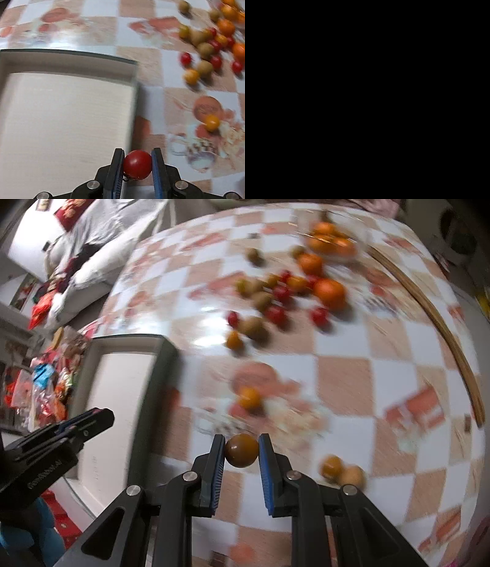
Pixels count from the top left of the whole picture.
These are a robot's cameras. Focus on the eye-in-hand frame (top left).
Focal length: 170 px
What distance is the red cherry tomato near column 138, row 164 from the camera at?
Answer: 0.106 m
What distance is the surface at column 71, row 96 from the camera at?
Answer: 0.205 m
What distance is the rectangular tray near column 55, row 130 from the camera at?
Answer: 0.188 m
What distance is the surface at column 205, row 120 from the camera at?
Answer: 0.206 m
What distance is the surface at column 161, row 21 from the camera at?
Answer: 0.260 m
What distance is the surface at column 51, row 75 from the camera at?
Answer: 0.215 m
